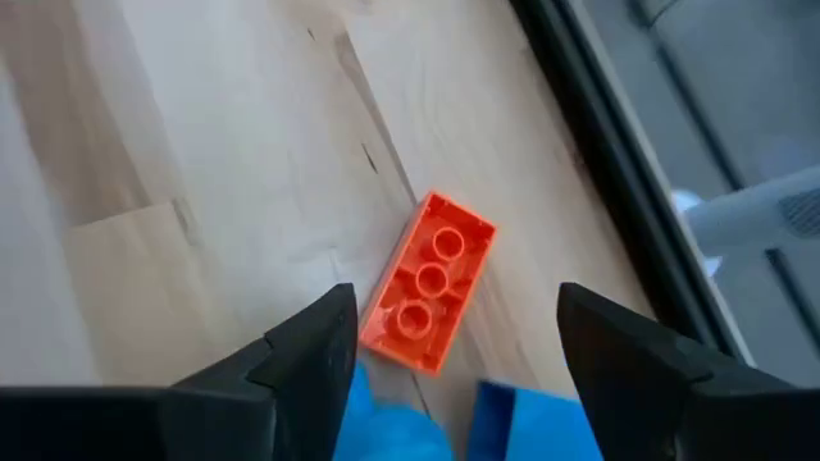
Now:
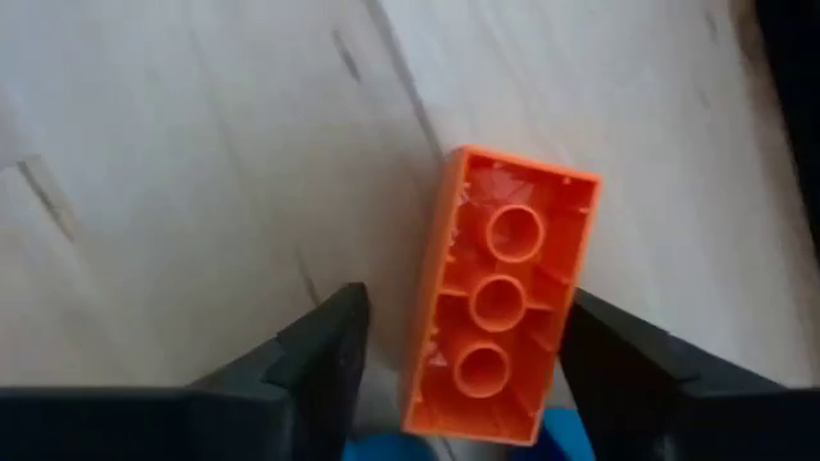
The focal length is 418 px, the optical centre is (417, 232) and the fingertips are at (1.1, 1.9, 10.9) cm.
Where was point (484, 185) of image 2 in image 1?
[437, 213]
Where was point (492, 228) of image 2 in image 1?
[436, 237]
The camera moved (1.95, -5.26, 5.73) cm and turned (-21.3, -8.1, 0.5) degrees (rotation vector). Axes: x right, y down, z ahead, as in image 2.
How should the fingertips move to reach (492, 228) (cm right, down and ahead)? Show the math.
In image 1: (436, 237)
Lens distortion: small
Corrected for the turn = (436, 237) rotated by (21.3, 8.1, -0.5) degrees = (499, 73)
Shift in y = 73 - 228 = -155 px
Pixels from centre = 73 - 232 = -159 px
Depth = (focal length * move down - pixels from centre * move ahead) / shift = (418 * (-5.26) - (-159) * 5.73) / (-155) = (-2198.68 - (-911.07)) / (-155) = -1287.61 / (-155) = 8.3 cm
Right of the camera = (x - centre x) * depth / focal length = (492 - 417) * 8.3 / 418 = 1.5 cm
Down from the camera = (y - centre y) * depth / focal length = (228 - 232) * 8.3 / 418 = -0.1 cm
From the fingertips = (right, down, depth) - fingertips = (1.5, -0.1, 8.3) - (1.1, 1.9, 10.9) = (0.4, -2.0, -2.6) cm
Is that point where the fingertips would close? no
